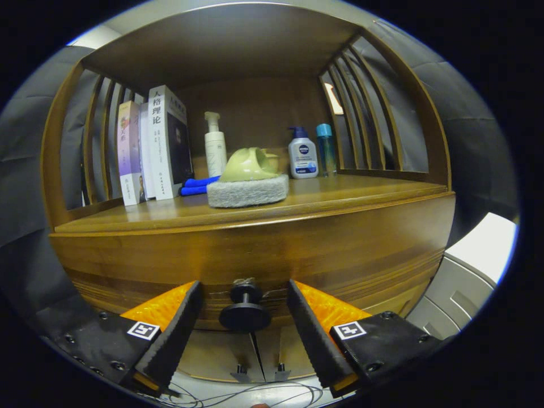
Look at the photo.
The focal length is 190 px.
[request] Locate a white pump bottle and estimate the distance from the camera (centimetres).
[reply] <215, 144>, 35.5 centimetres
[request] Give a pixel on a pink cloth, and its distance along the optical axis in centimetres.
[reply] pink cloth not found
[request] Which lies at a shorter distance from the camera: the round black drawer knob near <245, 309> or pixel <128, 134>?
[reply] the round black drawer knob near <245, 309>
